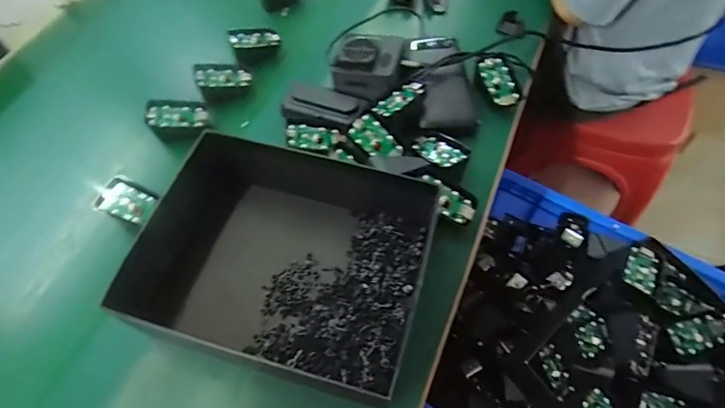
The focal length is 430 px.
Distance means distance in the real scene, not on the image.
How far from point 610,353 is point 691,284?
148mm

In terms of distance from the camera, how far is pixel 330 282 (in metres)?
0.420

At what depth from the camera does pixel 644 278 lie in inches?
19.19

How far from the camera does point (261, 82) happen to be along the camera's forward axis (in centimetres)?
56.9

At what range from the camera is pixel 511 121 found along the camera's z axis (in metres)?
0.523

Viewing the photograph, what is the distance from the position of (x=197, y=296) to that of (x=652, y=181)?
0.851m

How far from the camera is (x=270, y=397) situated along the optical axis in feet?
1.212

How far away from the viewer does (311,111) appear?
0.518m

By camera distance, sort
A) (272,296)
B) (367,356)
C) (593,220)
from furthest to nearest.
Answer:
1. (593,220)
2. (272,296)
3. (367,356)

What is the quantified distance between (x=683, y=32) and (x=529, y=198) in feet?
1.026

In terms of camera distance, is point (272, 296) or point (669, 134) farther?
point (669, 134)

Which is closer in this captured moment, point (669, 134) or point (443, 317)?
point (443, 317)

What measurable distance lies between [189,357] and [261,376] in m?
0.069

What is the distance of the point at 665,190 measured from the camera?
4.161 feet

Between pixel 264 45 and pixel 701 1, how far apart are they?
1.947 feet

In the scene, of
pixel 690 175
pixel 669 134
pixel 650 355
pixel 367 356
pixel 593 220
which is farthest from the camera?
pixel 690 175

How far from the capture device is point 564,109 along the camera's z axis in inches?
32.65

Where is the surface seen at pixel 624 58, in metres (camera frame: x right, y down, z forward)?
(0.396, -0.220, 0.657)

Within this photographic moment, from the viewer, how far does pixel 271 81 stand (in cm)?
57.1

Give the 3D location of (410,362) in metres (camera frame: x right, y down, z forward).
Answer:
(0.042, 0.141, 0.386)

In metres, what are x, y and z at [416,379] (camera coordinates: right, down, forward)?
(0.047, 0.153, 0.379)

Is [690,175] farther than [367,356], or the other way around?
[690,175]

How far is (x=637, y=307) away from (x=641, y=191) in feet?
1.550
